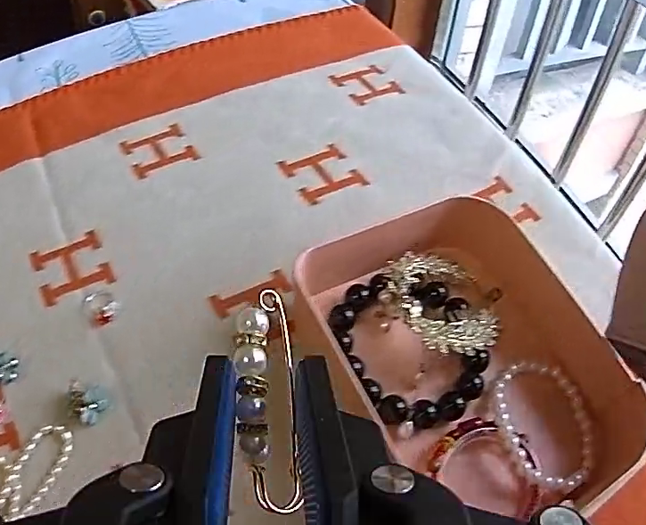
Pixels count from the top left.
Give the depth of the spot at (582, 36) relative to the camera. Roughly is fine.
Close to 1411 millimeters.

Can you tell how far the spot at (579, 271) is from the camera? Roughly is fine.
Somewhere near 335 millimeters.

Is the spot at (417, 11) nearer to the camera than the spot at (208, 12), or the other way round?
The spot at (208, 12), it seems.

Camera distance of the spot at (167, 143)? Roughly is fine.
That's 372 millimeters.

